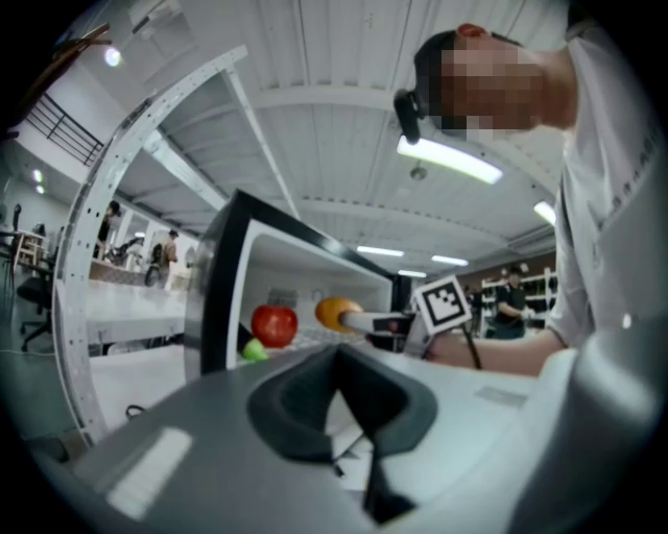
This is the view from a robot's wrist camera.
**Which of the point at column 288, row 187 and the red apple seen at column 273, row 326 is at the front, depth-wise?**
the red apple seen at column 273, row 326

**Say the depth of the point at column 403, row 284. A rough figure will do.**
0.4 m

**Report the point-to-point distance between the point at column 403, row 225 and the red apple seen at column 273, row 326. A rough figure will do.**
3.5 m

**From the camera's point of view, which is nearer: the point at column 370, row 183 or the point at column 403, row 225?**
the point at column 370, row 183

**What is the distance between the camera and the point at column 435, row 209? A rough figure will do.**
2.5 m

